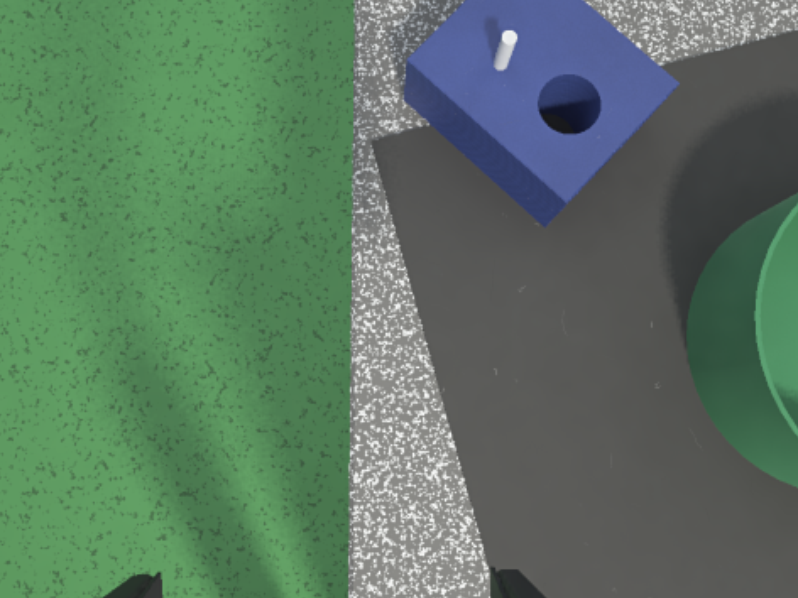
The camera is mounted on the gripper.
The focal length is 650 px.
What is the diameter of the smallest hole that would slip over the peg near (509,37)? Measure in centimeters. 0.5
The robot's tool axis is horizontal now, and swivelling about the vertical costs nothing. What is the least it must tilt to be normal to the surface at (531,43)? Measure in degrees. 90
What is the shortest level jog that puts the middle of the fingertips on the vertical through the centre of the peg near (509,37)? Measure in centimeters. 17.5
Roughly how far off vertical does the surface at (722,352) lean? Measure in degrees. 1
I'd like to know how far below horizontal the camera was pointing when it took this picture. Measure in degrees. 80
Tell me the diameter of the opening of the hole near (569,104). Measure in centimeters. 2.3
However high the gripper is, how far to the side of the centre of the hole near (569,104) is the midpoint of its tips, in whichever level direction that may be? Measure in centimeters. 17.0
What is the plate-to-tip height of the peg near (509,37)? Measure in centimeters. 1.7
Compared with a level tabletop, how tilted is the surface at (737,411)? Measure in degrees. 89
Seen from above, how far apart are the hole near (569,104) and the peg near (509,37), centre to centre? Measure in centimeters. 2.9
